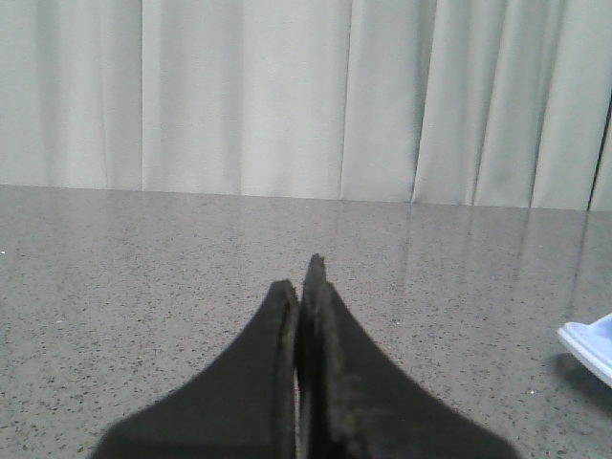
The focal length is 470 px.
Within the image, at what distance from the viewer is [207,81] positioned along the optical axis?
0.71 metres

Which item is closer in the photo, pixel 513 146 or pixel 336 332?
pixel 336 332

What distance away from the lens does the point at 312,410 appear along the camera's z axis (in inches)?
3.51

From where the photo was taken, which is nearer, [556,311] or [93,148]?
[556,311]

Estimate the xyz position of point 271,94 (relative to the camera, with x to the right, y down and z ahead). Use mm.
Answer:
(-55, -175, 722)

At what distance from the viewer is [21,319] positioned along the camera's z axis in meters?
0.35

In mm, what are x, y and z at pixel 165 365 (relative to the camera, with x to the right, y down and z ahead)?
(-90, 101, 303)

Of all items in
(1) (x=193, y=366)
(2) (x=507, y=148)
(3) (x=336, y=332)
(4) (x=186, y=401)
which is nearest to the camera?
(4) (x=186, y=401)

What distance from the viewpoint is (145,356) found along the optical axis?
0.31 meters

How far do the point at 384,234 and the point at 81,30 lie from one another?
52.8 cm

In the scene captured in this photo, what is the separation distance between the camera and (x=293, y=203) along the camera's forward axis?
2.415 ft

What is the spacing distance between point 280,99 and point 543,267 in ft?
1.42

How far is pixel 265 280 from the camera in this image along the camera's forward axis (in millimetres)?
441

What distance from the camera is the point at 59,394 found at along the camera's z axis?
0.27 metres

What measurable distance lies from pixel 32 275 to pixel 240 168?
37.8 cm

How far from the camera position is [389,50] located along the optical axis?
708 mm

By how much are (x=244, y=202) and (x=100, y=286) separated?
0.34m

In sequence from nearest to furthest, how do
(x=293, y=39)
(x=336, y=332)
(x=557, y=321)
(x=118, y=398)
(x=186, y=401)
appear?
(x=186, y=401) < (x=336, y=332) < (x=118, y=398) < (x=557, y=321) < (x=293, y=39)

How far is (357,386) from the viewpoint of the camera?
7.2 centimetres

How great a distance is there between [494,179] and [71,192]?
67.5 centimetres

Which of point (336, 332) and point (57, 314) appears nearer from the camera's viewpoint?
point (336, 332)

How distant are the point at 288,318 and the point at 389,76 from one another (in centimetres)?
66.8

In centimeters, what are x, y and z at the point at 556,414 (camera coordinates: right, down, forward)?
(14.5, 12.0, 27.4)
